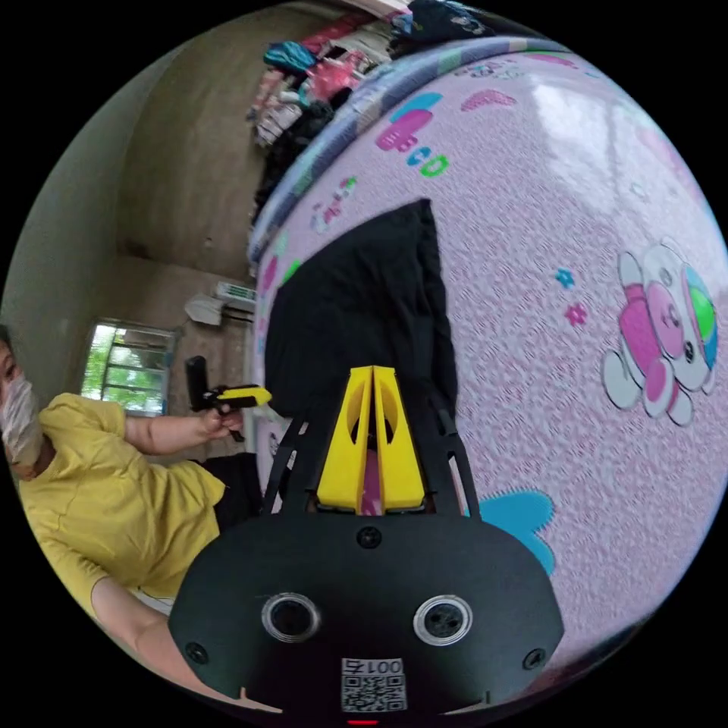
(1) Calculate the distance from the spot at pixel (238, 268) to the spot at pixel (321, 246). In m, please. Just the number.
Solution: 3.24
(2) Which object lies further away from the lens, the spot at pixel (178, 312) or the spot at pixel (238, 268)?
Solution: spot at pixel (238, 268)
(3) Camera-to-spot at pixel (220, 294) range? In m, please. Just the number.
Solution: 2.39
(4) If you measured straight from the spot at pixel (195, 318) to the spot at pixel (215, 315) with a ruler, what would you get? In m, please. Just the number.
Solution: 0.28
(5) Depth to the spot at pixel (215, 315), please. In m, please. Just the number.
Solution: 2.34
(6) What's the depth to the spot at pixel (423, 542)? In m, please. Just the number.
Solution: 0.04
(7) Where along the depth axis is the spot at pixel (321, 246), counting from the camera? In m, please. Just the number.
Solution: 0.41
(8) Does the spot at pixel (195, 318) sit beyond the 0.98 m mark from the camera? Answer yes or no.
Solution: Yes
